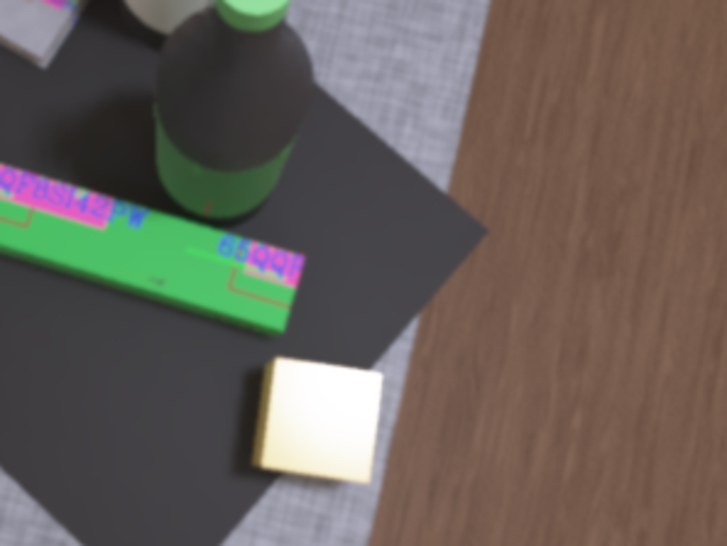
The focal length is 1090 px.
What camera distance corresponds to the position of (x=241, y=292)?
0.649 m

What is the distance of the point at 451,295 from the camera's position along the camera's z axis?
1.597m

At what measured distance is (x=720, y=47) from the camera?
1733mm

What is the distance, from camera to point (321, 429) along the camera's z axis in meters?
0.621

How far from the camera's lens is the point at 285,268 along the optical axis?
0.656 meters

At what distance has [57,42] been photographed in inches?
26.95
